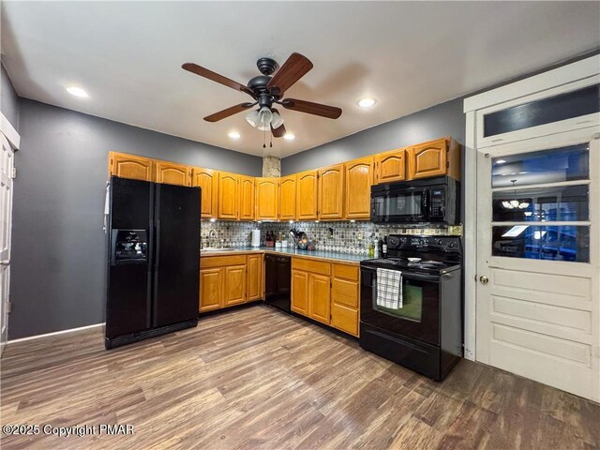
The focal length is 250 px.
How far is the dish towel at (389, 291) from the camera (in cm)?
236.1
